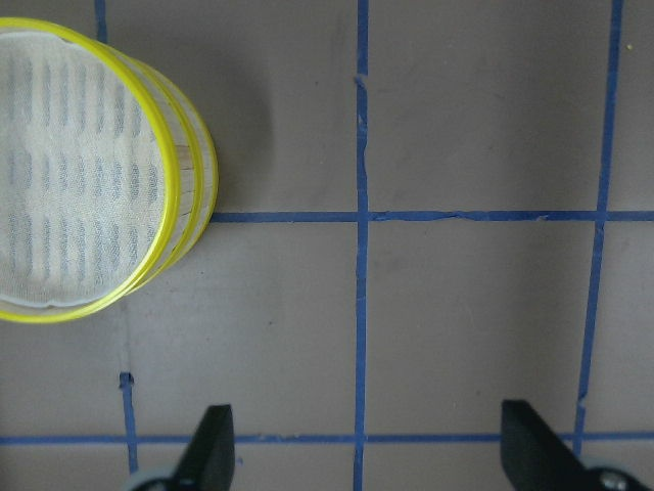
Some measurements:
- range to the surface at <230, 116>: 44.9 centimetres
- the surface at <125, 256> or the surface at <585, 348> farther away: The surface at <585, 348>
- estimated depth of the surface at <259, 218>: 46.5 centimetres
